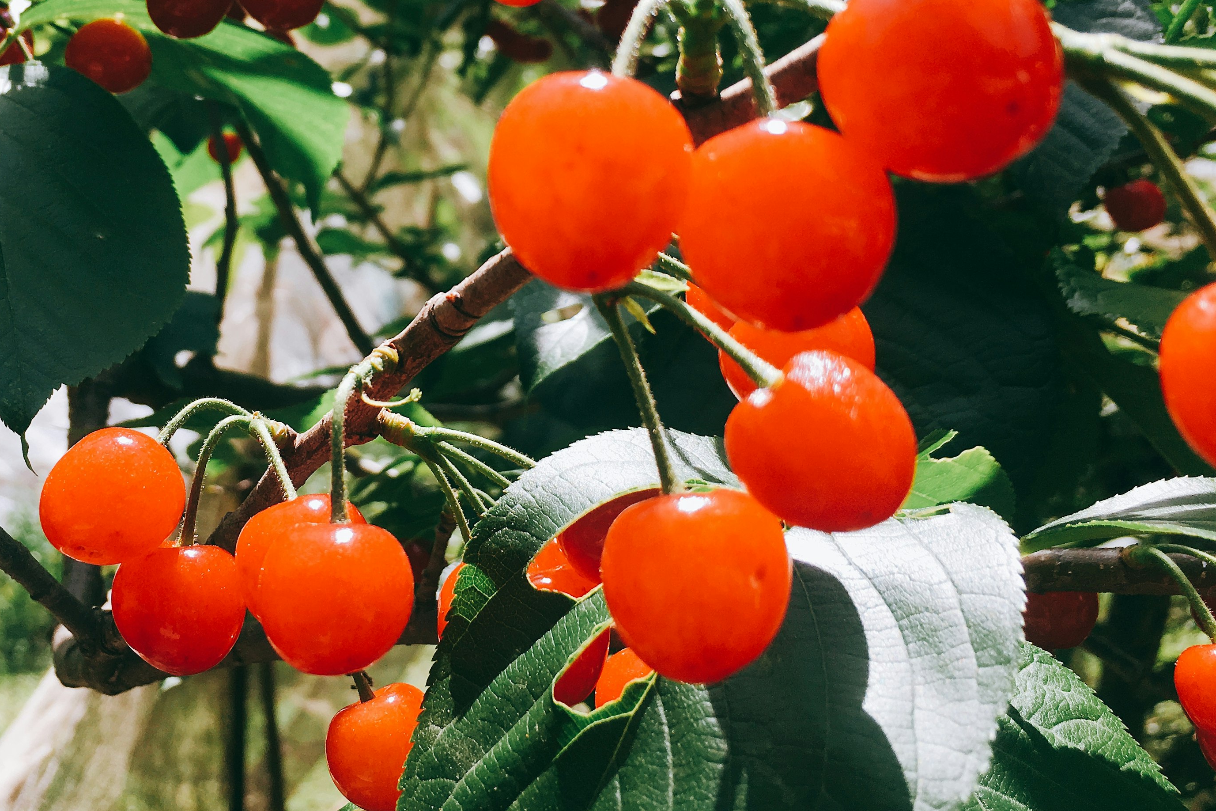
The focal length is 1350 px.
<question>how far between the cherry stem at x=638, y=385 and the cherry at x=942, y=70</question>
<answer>1.7in</answer>
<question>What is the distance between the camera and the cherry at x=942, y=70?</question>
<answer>4.1in</answer>
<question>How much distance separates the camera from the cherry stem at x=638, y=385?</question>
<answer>5.2in</answer>
